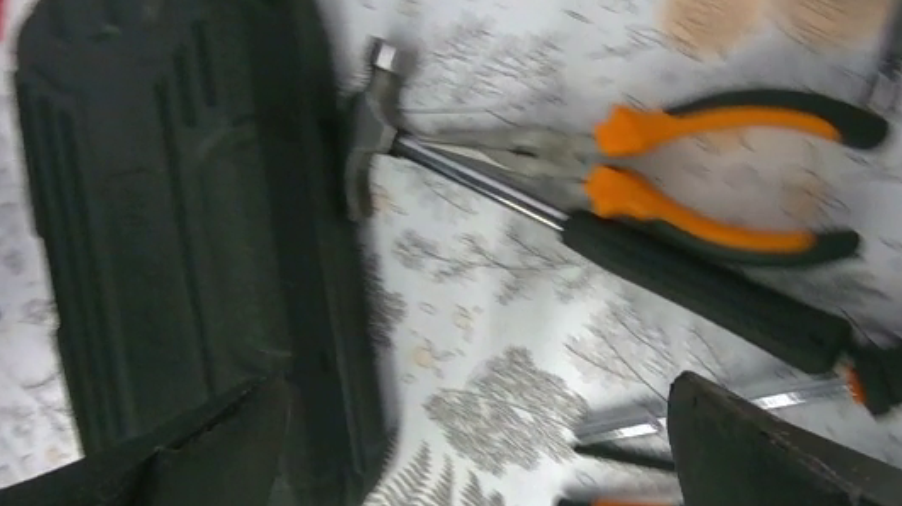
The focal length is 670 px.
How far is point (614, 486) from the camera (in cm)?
27.1
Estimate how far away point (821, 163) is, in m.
0.223
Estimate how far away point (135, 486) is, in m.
0.085
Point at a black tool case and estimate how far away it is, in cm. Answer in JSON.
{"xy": [175, 84], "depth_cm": 24.8}
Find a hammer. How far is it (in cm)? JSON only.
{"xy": [799, 333], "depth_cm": 22.0}
